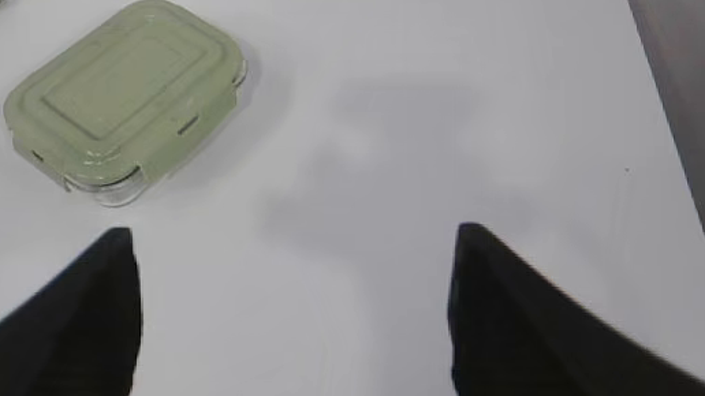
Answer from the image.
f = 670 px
Do I correct left or right to get aligned with the lunch box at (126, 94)?
[A] left
[B] right
A

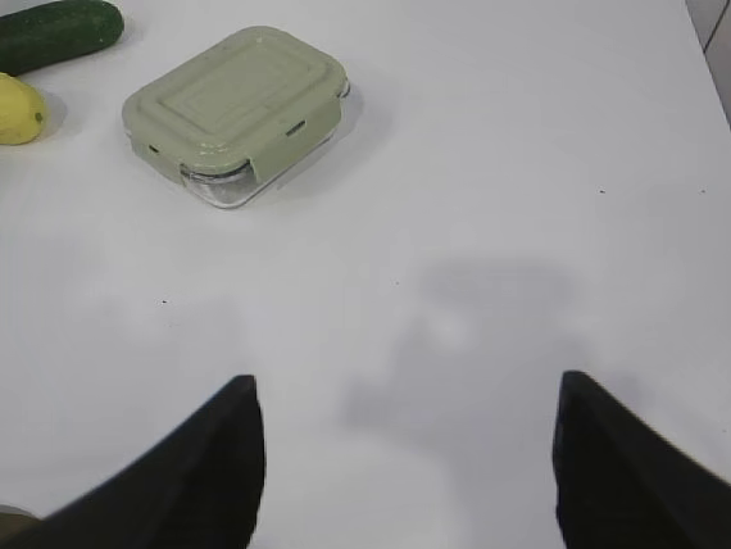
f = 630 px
Do I correct left or right to get aligned with the lunch box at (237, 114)?
[A] right
[B] left
B

